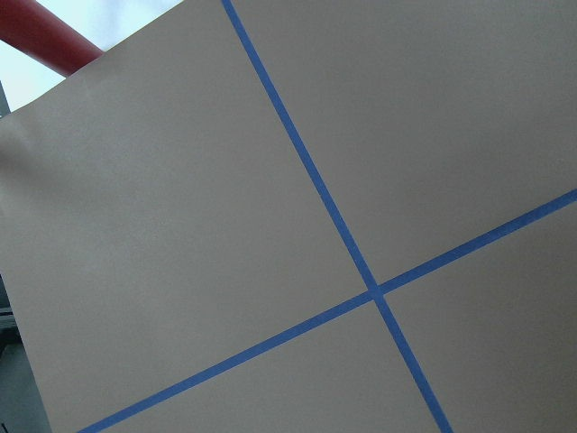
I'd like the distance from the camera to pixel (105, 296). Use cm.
48 centimeters.
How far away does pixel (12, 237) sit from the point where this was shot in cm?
52 centimeters.
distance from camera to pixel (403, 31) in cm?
43 centimeters.
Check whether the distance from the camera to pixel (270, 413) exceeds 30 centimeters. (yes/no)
Yes.
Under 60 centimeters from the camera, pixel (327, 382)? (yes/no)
Yes.
